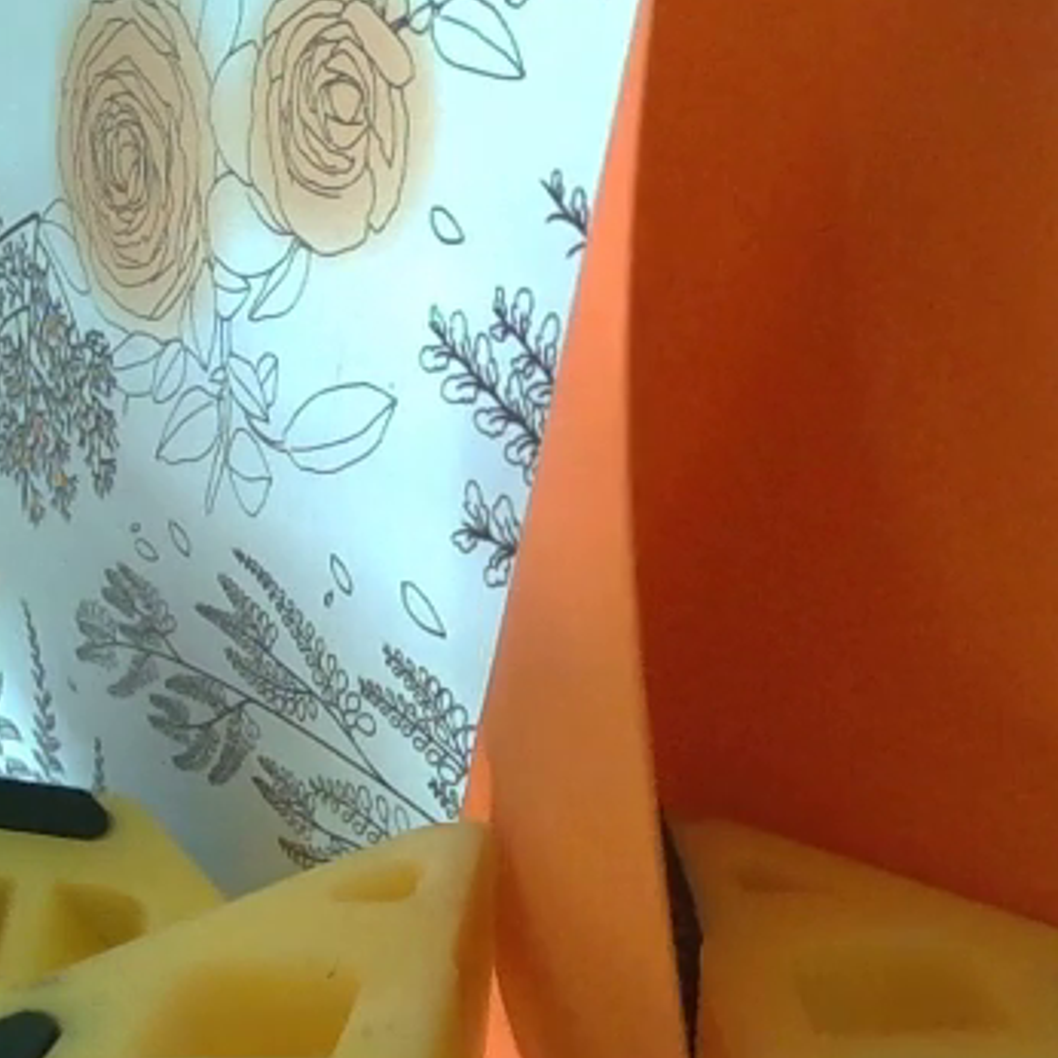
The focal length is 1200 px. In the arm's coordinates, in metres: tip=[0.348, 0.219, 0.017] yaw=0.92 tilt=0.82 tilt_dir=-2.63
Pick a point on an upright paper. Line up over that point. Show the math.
Upright paper: pixel (1047, 454)
Spot straight below the gripper: (580, 872)
Gap right in the image ≈ 0.033 m
Gap up in the image ≈ 0.036 m
Image right, in the arm's axes = (cos(yaw), sin(yaw)) = (cos(0.92), sin(0.92)) = (0.606, 0.796)
Image up, in the arm's axes = (-sin(yaw), cos(yaw)) = (-0.796, 0.606)
Move = gap right * image right + gap up * image up = 0.033 * (0.606, 0.796) + 0.036 * (-0.796, 0.606) = (-0.009, 0.048) m
Goal = tip + move = (0.348, 0.219) + (-0.009, 0.048) = (0.339, 0.267) m
Length of the move = sqrt((-0.009)^2 + 0.048^2) = 0.049 m
Lined up before moving (within 0.02 m)? 0.049 >= 0.02, so no
